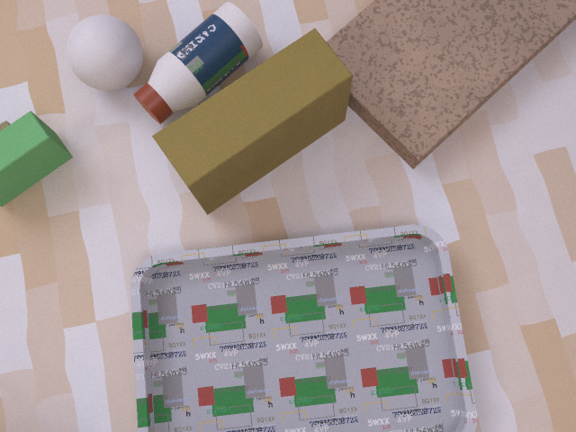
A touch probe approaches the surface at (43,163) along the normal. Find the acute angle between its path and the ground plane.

About 0 degrees.

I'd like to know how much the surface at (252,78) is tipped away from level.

About 0 degrees.

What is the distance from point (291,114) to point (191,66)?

About 101 mm.

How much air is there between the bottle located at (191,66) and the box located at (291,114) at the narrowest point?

About 30 mm.

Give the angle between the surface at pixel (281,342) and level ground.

About 0 degrees.

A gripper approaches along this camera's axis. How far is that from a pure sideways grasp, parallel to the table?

About 77 degrees.

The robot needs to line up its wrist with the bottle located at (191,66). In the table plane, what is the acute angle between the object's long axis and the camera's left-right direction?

About 44 degrees.

